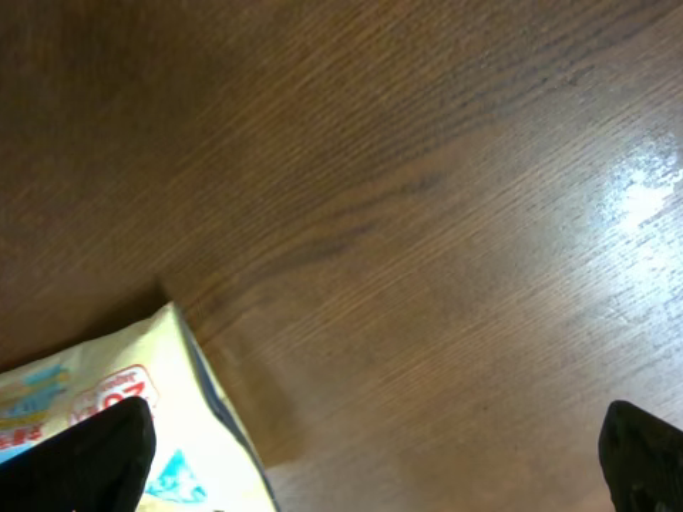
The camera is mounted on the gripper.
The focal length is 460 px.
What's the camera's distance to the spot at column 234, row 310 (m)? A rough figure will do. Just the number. 0.23
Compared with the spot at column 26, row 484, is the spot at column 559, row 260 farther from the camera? yes
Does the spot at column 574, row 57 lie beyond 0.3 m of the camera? no
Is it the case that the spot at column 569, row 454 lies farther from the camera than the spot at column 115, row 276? yes
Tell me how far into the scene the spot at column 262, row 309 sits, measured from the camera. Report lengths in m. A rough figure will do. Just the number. 0.23
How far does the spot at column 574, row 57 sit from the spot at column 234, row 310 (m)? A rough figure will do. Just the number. 0.19
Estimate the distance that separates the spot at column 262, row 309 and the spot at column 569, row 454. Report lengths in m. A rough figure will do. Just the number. 0.19
